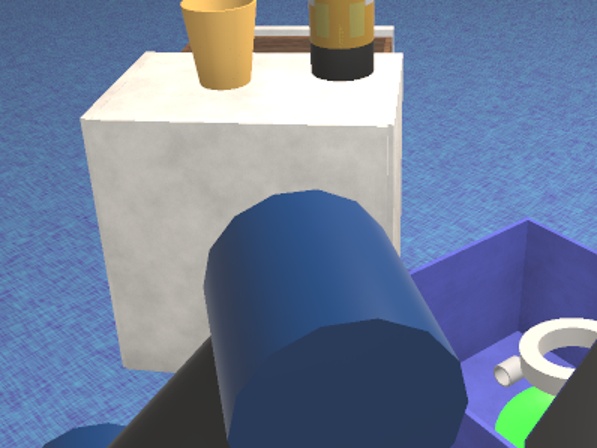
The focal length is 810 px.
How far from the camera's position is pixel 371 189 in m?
0.866

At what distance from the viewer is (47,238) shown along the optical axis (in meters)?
1.339

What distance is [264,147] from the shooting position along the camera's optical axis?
0.859m

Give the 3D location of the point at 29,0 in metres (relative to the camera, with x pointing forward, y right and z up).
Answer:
(2.719, -0.926, 0.767)

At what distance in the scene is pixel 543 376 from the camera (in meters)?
0.853

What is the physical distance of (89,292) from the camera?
1.201 metres

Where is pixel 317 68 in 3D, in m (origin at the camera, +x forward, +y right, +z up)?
(0.950, 0.022, 0.185)

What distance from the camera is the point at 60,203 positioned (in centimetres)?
144.5

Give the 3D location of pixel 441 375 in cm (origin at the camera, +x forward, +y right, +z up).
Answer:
(31.5, 5.4, -5.7)

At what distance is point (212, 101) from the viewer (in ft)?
2.976

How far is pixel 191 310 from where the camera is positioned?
988 millimetres

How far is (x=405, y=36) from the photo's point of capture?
218.3 cm
